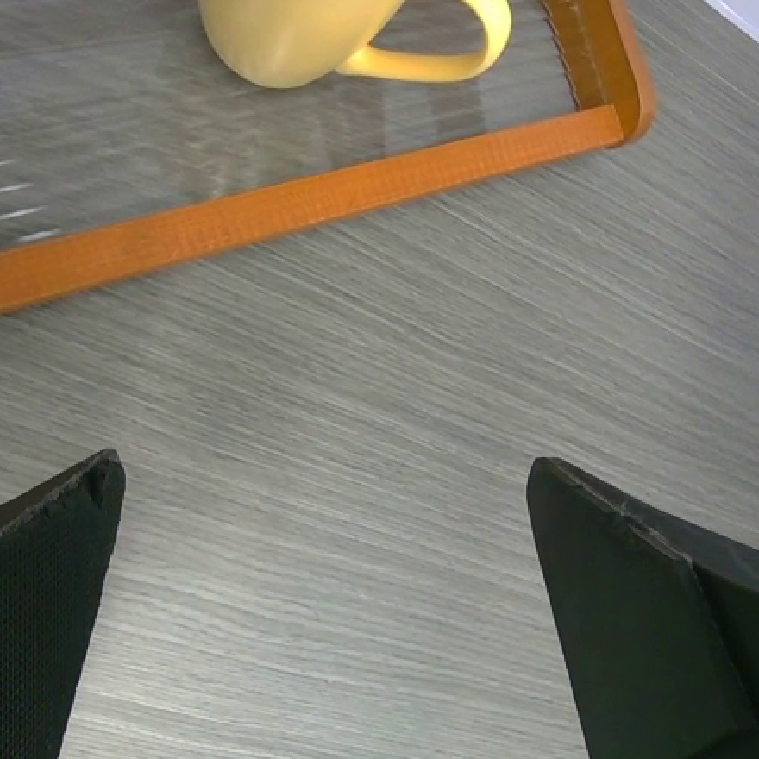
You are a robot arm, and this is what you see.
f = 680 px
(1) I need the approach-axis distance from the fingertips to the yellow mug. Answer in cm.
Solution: About 15.6 centimeters.
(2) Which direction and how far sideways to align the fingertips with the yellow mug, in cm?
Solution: Estimate: 0.7 centimeters left.
